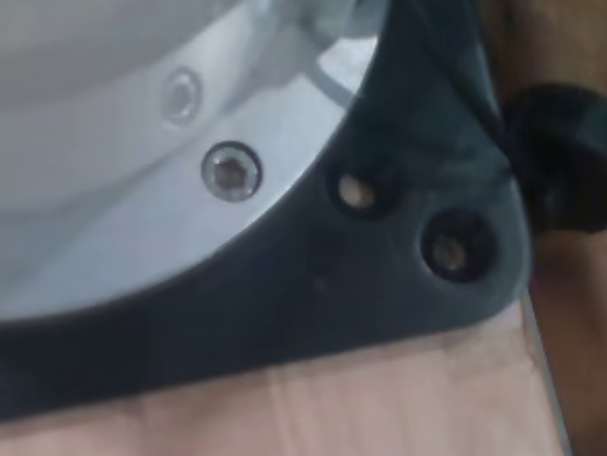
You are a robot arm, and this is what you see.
depth reading for the point at x=529, y=208 = 20.4 centimetres
camera depth of the point at x=139, y=52 = 10.0 centimetres
the point at x=407, y=73 depth value = 18.3 centimetres
